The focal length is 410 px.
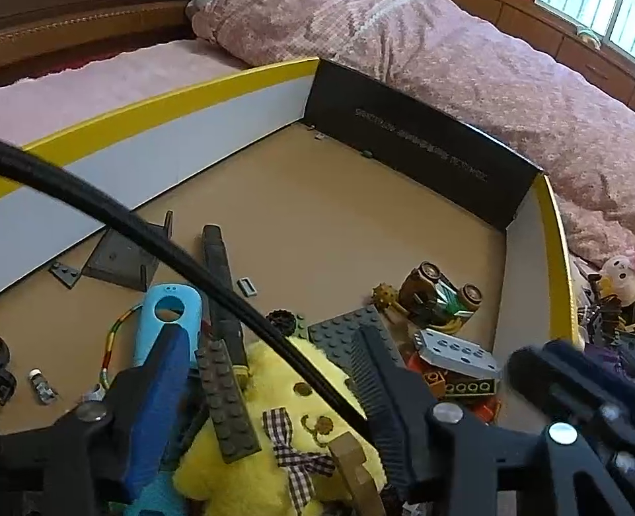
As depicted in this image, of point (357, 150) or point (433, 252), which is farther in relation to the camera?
point (357, 150)

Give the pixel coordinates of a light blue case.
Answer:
(170,318)

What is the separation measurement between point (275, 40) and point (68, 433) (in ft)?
2.034

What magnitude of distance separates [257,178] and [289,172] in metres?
0.040

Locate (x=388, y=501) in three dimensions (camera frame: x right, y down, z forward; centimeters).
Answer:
(3.7, 11.5, 16.5)

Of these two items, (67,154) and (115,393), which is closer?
(115,393)

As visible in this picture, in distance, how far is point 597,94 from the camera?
61.2 cm

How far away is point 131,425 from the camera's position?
72 millimetres

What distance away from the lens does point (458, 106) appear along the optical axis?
0.531 meters

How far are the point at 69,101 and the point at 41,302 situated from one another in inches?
11.39

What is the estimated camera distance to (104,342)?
0.701 feet

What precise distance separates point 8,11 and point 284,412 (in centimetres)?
59.6

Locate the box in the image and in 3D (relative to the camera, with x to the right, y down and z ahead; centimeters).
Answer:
[117,140], at (-13.5, -7.9, 24.4)

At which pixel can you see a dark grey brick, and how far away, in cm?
[226, 401], 16.5 cm

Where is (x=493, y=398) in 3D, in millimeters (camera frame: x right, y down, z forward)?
(119, 94, 242)

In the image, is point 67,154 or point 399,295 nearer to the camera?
point 67,154

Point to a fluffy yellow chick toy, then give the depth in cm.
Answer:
(269, 457), 14.8 cm

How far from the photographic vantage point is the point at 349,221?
382 mm

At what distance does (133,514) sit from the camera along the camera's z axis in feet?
0.467

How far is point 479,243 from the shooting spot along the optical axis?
1.413 ft

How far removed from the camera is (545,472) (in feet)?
0.210
